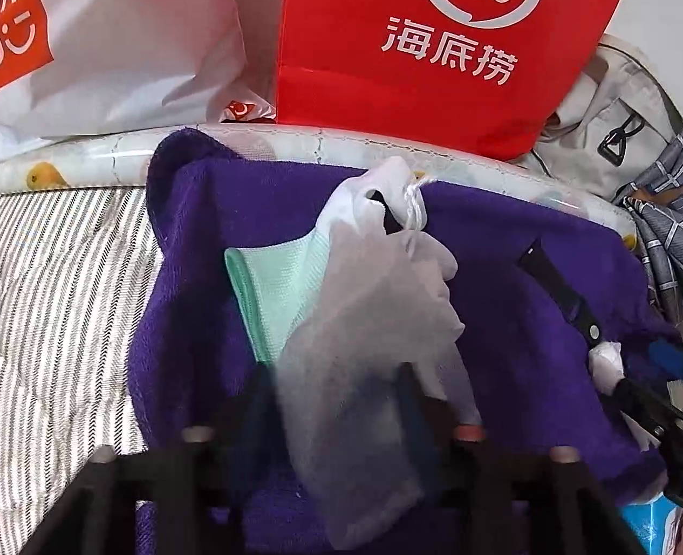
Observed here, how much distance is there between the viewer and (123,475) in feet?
0.195

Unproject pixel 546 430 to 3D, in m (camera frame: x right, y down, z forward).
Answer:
(0.121, 0.089, 0.152)

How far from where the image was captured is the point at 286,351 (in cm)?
11.0

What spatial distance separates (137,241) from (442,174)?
186 mm

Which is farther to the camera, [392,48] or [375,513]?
[392,48]

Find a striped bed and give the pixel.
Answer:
(32, 300)

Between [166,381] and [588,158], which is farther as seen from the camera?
[588,158]

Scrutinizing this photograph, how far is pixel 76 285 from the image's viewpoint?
14.8 centimetres

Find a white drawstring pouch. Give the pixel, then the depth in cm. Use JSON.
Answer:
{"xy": [366, 322], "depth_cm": 11.3}

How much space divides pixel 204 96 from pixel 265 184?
0.293ft

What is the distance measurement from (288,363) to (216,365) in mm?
46

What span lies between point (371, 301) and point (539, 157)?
30.5 cm

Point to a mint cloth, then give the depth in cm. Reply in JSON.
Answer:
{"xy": [280, 284], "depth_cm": 15.8}

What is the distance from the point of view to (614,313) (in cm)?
19.8

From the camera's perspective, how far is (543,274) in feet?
0.685

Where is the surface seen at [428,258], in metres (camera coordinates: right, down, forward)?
(0.042, -0.009, 0.156)

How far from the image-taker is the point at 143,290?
157mm

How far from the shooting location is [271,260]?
0.163 metres

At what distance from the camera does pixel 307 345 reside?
4.21 inches

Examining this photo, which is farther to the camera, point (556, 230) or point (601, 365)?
point (556, 230)
